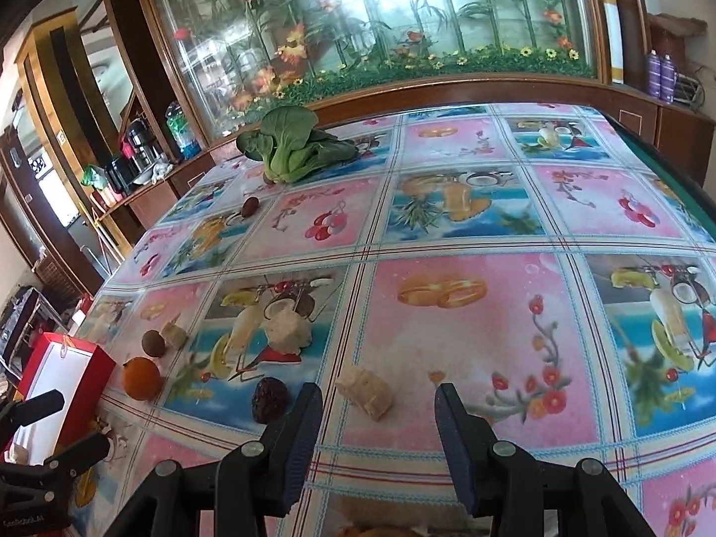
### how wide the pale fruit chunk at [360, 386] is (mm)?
18 millimeters

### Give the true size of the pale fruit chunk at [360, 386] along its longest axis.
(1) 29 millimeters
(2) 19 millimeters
1

